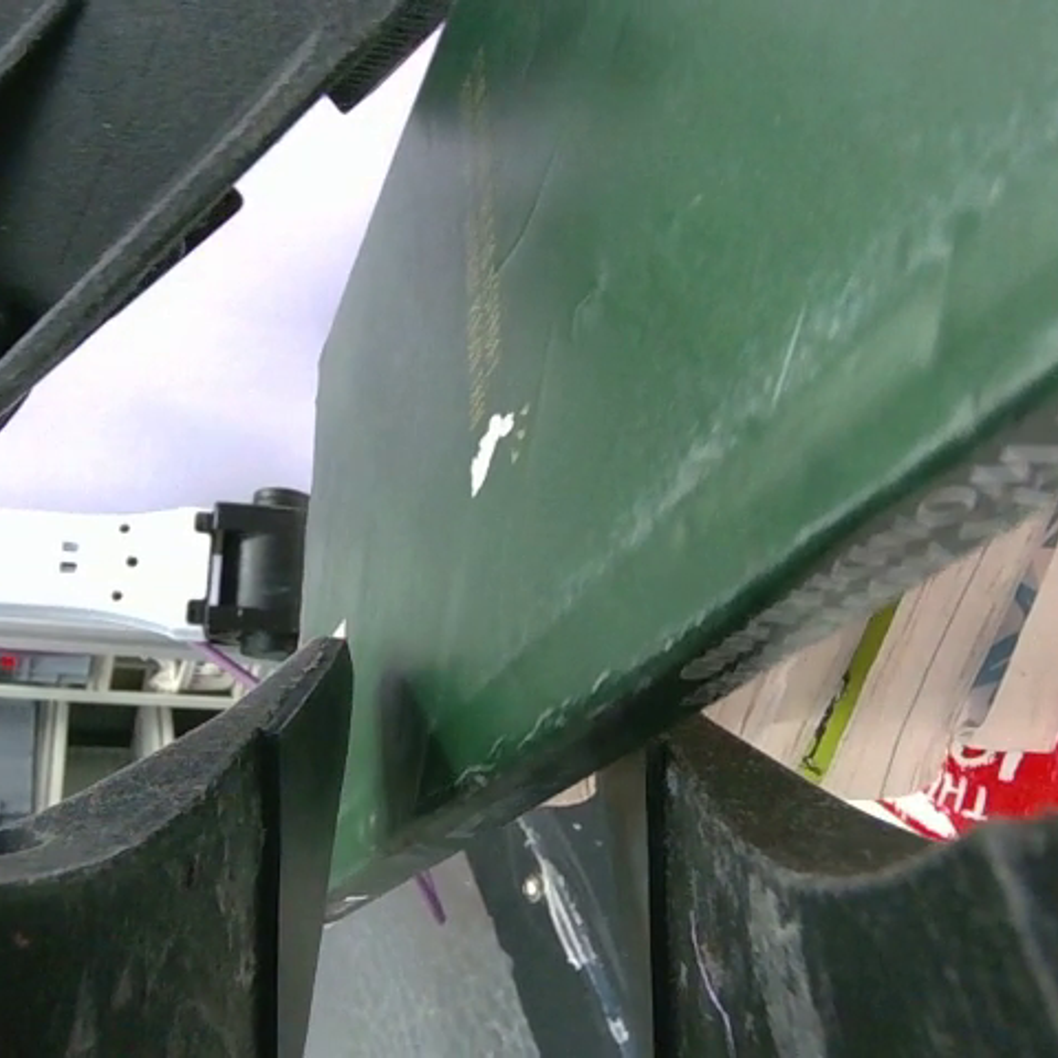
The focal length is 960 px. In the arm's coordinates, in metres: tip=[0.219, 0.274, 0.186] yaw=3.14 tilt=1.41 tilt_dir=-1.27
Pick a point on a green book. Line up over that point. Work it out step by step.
Green book: at (818, 265)
Where the gripper would land: (794, 689)
Offset right in the image ≈ 0.089 m
Offset up in the image ≈ 0.010 m
Image right, in the arm's axes = (cos(yaw), sin(yaw)) = (cos(3.14), sin(3.14)) = (-1.000, 0.002)
Image up, in the arm's axes = (-sin(yaw), cos(yaw)) = (-0.002, -1.000)
Move = offset right × image right + offset up × image up = 0.089 × (-1.000, 0.002) + 0.010 × (-0.002, -1.000) = (-0.089, -0.010) m
New position = tip + move = (0.219, 0.274) + (-0.089, -0.010) = (0.130, 0.264) m
Length of the move = √((-0.089)² + (-0.010)²) = 0.090 m
Lined up to begin with (within 0.02 m)? 0.090 ≥ 0.02, so no
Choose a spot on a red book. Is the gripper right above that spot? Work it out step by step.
Red book: at (1015, 783)
Where the gripper would land: (794, 689)
Offset right in the image ≈ 0.000 m
Offset up in the image ≈ -0.016 m
Image right, in the arm's axes = (cos(yaw), sin(yaw)) = (cos(3.14), sin(3.14)) = (-1.000, 0.002)
Image up, in the arm's axes = (-sin(yaw), cos(yaw)) = (-0.002, -1.000)
Move = offset right × image right + offset up × image up = 0.000 × (-1.000, 0.002) + (-0.016) × (-0.002, -1.000) = (0.000, 0.016) m
New position = tip + move = (0.219, 0.274) + (0.000, 0.016) = (0.219, 0.290) m
Length of the move = √(0.000² + 0.016²) = 0.016 m
Lined up (within 0.02 m)? 0.016 < 0.02, so yes
